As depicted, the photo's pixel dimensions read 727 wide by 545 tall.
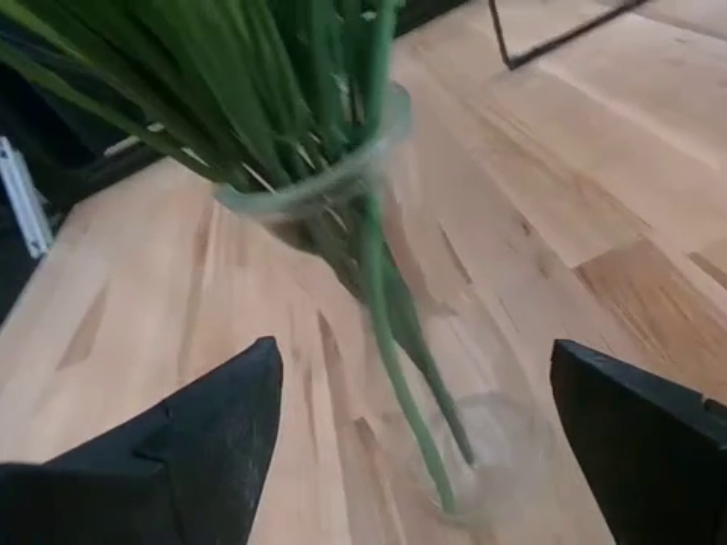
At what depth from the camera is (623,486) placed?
0.260ft

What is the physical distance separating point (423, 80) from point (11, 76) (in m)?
0.502

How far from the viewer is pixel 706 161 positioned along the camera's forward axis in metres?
0.246

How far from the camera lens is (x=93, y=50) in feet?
0.244

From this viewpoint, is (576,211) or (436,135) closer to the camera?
(576,211)

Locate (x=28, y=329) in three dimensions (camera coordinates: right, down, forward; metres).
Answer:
(-0.298, 0.051, 0.442)

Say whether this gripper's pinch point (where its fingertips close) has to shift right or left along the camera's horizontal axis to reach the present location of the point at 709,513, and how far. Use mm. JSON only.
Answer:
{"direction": "right", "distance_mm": 30}

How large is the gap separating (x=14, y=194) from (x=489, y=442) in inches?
24.88

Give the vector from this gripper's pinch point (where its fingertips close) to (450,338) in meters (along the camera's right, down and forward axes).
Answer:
(0.028, 0.013, 0.125)

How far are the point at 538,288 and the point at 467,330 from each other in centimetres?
4.0

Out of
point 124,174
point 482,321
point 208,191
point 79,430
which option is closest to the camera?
point 482,321

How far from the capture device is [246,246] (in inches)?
15.14

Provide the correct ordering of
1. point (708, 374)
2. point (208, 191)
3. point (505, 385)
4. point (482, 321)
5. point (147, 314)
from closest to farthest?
1. point (708, 374)
2. point (505, 385)
3. point (482, 321)
4. point (147, 314)
5. point (208, 191)

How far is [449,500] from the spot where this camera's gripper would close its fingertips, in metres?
0.098

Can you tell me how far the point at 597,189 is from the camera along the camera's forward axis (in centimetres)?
26.5

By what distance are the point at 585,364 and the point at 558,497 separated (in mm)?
100

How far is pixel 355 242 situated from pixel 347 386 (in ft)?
0.484

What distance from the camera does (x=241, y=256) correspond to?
37.6 cm

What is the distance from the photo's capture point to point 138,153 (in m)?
0.654

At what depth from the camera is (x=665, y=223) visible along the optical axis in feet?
0.748

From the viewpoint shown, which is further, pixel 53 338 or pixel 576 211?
pixel 53 338

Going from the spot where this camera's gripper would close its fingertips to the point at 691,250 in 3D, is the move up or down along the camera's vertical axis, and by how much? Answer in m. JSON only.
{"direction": "up", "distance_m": 0.028}

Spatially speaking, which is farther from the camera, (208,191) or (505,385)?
(208,191)

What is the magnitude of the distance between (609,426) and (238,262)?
322 mm

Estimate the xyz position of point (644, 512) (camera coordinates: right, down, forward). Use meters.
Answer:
(0.044, 0.037, 0.074)

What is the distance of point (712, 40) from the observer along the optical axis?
0.321 metres

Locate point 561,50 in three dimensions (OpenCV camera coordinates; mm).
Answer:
(166, -186, 402)
